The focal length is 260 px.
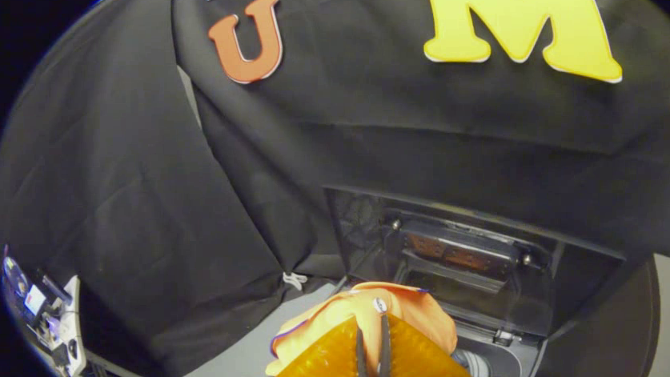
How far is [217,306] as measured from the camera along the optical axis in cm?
106.8

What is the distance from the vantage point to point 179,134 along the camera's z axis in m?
0.808

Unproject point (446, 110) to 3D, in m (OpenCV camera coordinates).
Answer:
(0.216, -0.187, 0.465)

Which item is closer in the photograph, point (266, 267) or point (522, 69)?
point (522, 69)

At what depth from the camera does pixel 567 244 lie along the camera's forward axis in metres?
0.170

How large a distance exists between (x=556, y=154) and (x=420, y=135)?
306 millimetres

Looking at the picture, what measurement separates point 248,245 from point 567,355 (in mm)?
1187

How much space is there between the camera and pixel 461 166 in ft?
1.760

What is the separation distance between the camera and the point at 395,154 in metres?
0.617

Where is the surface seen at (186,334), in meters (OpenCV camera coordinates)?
(-0.810, 0.796, 0.939)

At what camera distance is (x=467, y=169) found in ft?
1.742

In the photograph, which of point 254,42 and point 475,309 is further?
point 254,42

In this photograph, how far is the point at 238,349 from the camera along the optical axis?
991mm

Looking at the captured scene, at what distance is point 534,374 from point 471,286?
7.99 inches

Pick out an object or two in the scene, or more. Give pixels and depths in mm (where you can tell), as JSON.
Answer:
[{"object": "washing machine", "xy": [497, 360], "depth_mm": 246}, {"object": "orange garment", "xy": [417, 308]}]

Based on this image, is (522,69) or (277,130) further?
(277,130)

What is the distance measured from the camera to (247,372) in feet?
2.829

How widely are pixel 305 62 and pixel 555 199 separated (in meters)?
0.707
